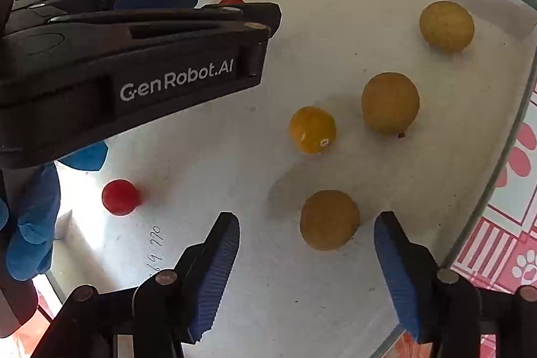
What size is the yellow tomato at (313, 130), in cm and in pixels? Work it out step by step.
Actual size ≈ 2.0 cm
Opposite edges: (298, 110), (326, 147)
Size in pixels = sqrt((326 - 298)^2 + (147 - 110)^2) = 46 px
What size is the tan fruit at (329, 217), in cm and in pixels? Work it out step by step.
Actual size ≈ 2.4 cm
Opposite edges: (329, 190), (329, 250)
Size in pixels = 250 - 190 = 60 px
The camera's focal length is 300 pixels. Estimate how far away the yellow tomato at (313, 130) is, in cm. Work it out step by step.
Distance from the camera = focal length * actual size / size in pixels = 300 * 2.0 / 46 = 13.0 cm
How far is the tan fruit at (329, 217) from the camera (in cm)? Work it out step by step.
Distance from the camera = focal length * actual size / size in pixels = 300 * 2.4 / 60 = 12.0 cm
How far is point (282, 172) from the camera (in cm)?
14.2
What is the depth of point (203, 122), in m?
0.158
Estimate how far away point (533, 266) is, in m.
0.108
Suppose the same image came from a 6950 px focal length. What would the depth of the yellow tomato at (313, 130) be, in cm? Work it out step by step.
Distance from the camera = focal length * actual size / size in pixels = 6950 * 2.0 / 46 = 302.2 cm
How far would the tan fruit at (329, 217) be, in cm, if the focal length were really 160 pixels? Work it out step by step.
Distance from the camera = focal length * actual size / size in pixels = 160 * 2.4 / 60 = 6.4 cm
